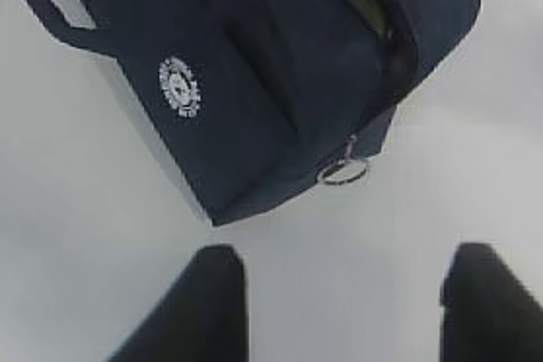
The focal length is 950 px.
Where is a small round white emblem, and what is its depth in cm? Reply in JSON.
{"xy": [181, 86], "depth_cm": 50.4}
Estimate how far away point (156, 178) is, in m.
0.562
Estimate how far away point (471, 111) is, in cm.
64.5
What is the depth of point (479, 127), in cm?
64.2
